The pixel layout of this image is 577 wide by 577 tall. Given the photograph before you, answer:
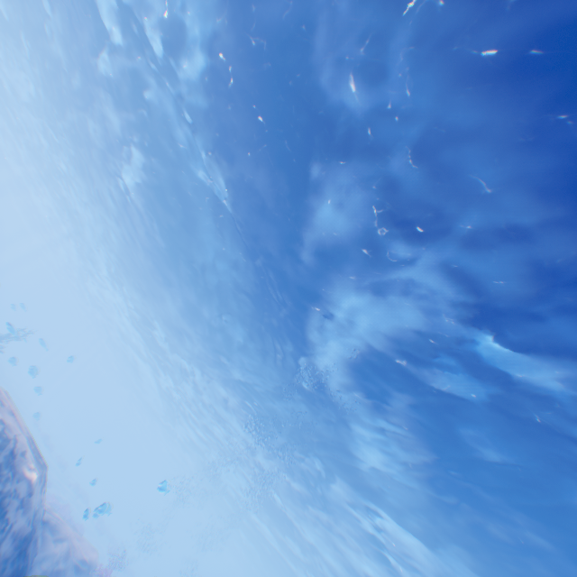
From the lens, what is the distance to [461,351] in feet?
29.9

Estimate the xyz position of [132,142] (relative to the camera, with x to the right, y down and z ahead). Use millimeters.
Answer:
(-9459, -8856, 17547)

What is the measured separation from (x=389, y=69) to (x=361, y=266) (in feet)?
18.4

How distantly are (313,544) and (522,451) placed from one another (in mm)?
24230

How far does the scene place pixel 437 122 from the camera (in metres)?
7.11

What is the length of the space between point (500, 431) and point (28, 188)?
63.3 m

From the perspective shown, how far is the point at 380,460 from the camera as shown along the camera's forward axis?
14.1 metres

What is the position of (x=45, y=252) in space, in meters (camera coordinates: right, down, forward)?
(-52.06, -7.63, 61.81)

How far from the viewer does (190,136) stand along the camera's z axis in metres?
13.7

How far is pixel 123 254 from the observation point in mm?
27531

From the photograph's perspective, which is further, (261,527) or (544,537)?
(261,527)

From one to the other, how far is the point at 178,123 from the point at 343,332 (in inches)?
494

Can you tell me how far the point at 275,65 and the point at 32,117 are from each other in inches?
1310

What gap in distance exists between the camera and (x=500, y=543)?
1119 cm

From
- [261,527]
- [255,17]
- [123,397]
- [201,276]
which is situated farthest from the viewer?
[123,397]

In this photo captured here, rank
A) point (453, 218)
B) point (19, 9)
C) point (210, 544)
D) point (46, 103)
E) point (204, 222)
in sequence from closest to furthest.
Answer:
point (453, 218)
point (204, 222)
point (19, 9)
point (46, 103)
point (210, 544)

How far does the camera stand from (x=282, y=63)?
30.0 feet

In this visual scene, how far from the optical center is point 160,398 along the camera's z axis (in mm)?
43594

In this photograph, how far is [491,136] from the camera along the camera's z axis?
655 centimetres

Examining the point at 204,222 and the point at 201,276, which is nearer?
the point at 204,222

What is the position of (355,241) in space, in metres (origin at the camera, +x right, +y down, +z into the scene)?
(2.33, -1.64, 10.02)

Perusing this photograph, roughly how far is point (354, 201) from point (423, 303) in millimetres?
3973

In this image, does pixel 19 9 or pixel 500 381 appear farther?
pixel 19 9
